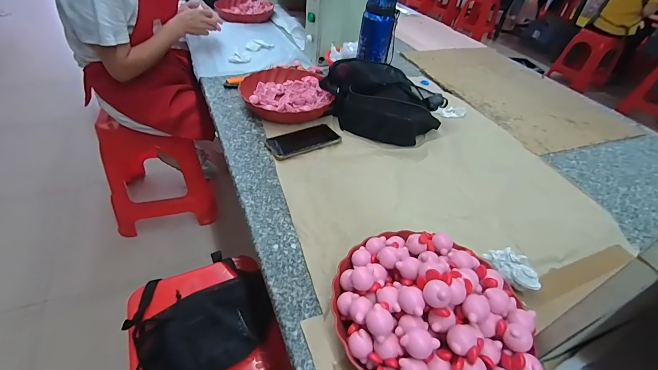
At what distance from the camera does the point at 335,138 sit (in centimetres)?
75.9

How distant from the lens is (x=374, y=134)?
2.527 feet

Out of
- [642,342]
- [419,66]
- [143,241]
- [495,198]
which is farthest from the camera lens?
[143,241]

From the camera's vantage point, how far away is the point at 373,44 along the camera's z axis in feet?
2.690

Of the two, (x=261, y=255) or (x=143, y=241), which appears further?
(x=143, y=241)

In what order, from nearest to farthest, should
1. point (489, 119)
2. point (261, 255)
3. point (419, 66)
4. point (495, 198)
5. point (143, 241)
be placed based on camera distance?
1. point (261, 255)
2. point (495, 198)
3. point (489, 119)
4. point (419, 66)
5. point (143, 241)

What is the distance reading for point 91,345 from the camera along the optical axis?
1.230 metres

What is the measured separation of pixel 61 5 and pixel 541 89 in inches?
57.40

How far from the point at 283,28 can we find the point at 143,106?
2.154 ft

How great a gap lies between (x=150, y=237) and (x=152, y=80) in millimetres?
695

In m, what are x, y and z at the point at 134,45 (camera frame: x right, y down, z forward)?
(-0.591, -0.426, 0.973)

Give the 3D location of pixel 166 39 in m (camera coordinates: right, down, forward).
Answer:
(-0.516, -0.463, 1.014)

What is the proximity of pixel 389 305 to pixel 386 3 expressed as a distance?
2.313ft

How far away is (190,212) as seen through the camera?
1.468 m

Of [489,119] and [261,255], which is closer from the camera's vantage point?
[261,255]

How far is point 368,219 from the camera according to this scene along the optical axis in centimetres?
57.8

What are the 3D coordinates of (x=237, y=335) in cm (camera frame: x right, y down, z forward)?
(-18.0, 29.6, 62.7)

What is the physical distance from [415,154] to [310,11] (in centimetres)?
62.6

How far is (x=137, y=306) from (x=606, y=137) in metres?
1.273

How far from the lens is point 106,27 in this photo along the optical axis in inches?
34.24

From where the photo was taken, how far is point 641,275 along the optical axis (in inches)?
10.70

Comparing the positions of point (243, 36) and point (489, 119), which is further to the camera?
point (243, 36)

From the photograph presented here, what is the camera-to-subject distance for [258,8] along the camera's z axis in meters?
1.492
